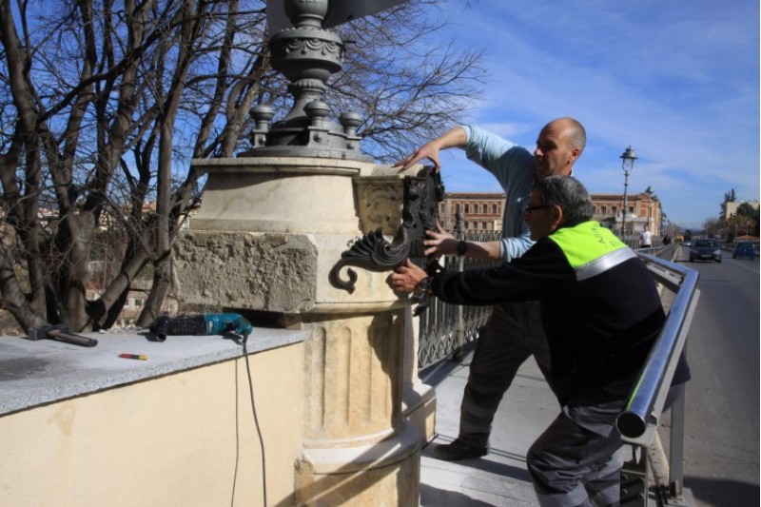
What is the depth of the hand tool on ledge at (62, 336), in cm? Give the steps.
Edges: (27, 331), (97, 341)
True span ≈ 25.4 cm
Span in pixels = √((97 - 27)² + (341 - 331)²) = 71 px
Focal length ≈ 660 px
Depth = focal length · true span / span in pixels = 660 · 25.4 / 71 = 236.1 cm
